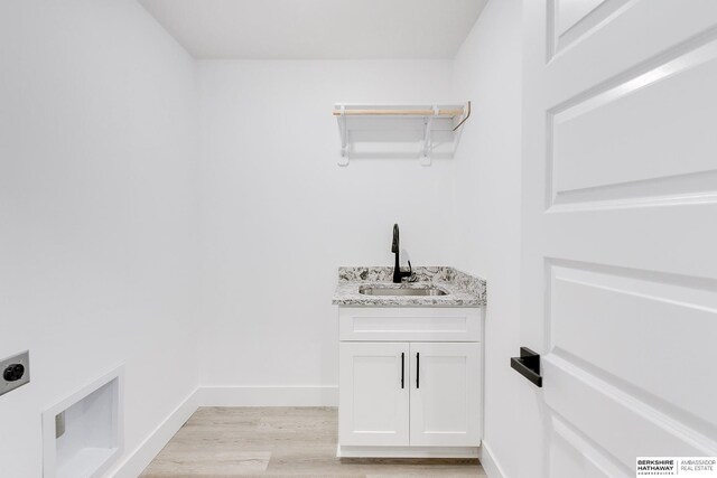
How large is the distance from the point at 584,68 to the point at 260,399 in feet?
8.63

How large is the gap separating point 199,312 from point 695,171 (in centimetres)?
270

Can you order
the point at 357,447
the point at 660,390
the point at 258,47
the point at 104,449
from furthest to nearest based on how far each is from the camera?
the point at 258,47 → the point at 357,447 → the point at 104,449 → the point at 660,390

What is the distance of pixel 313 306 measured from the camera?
2.59 m

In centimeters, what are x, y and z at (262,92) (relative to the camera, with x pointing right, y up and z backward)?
(-67, 102, -256)

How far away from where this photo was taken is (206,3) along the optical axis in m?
1.92

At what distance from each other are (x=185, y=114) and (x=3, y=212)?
1.41m

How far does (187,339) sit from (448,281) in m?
1.80

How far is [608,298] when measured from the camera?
0.60 metres

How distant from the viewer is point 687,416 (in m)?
0.47

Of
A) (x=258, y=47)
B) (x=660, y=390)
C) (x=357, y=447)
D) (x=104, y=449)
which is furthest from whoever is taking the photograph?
(x=258, y=47)

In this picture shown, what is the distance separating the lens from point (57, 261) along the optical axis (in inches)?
54.4

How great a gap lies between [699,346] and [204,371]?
2739mm

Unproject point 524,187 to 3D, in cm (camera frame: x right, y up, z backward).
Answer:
(39, 12, -87)

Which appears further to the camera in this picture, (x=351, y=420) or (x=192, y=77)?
(x=192, y=77)

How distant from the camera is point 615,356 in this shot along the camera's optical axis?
0.59m

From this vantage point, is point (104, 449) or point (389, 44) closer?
point (104, 449)

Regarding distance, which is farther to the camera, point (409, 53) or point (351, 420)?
point (409, 53)

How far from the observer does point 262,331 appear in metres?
2.60

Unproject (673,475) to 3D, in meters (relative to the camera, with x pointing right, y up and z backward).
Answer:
(0.40, -0.30, -0.47)

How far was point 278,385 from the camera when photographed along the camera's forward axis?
2592 mm

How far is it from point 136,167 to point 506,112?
5.97ft

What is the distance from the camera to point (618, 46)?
0.58 metres
